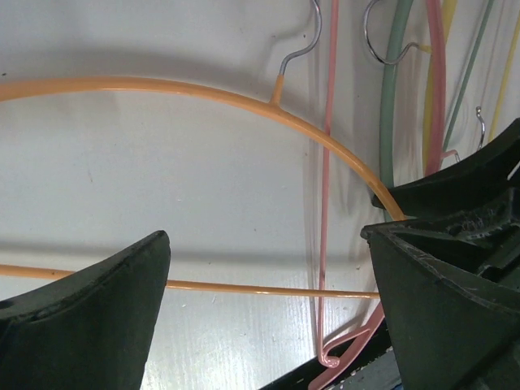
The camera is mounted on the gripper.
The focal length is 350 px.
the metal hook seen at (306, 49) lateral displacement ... 2.4 centimetres right
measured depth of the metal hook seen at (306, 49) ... 23.0 centimetres
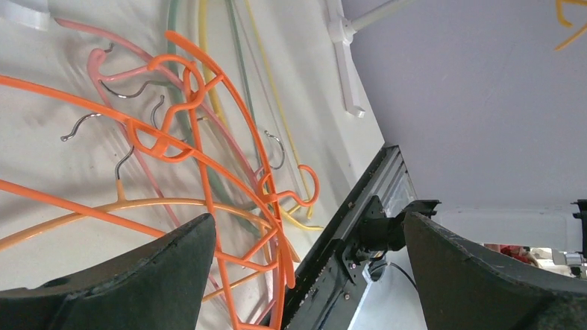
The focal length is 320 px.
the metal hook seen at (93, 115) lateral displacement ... 19.7 centimetres left
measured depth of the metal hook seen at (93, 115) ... 28.7 centimetres
